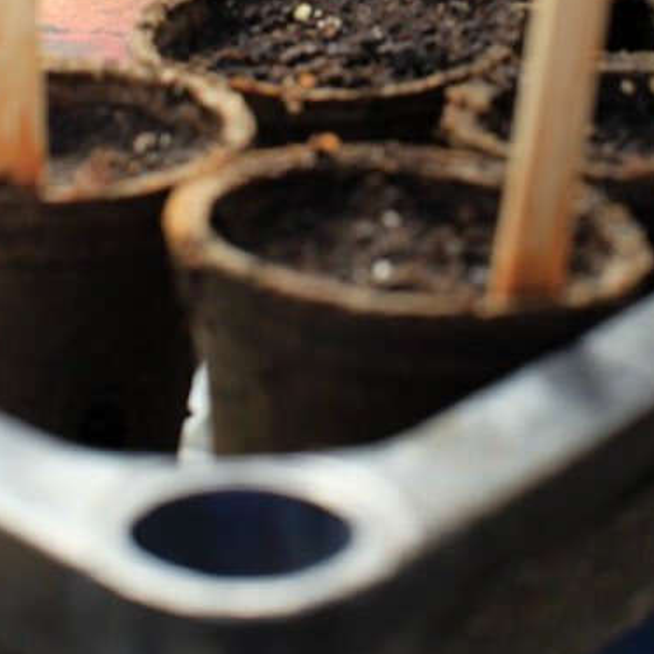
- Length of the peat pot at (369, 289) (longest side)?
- Roughly 2.5 inches.
